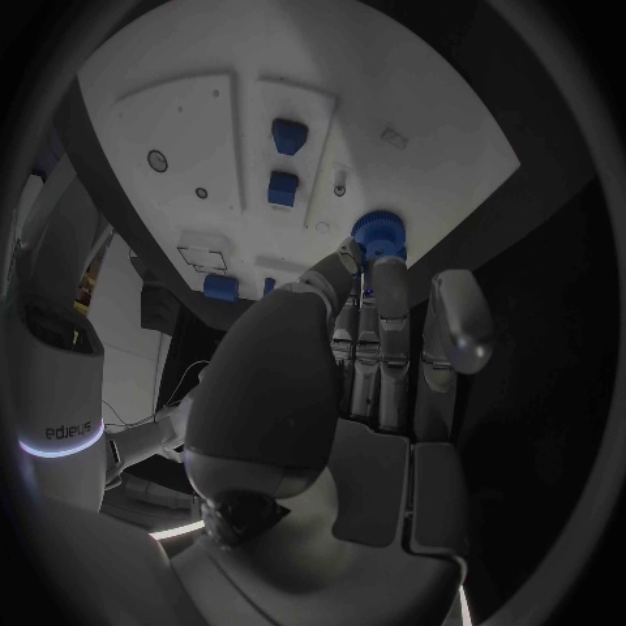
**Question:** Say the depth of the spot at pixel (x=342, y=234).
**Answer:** Somewhere near 17.9 centimetres.

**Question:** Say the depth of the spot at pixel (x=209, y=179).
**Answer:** Somewhere near 12.1 centimetres.

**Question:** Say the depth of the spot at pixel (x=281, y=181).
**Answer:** Somewhere near 12.0 centimetres.

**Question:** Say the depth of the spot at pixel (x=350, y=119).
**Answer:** Somewhere near 8.9 centimetres.

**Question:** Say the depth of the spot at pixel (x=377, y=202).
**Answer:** Somewhere near 14.1 centimetres.

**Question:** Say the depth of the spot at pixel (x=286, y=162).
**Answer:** Somewhere near 11.4 centimetres.

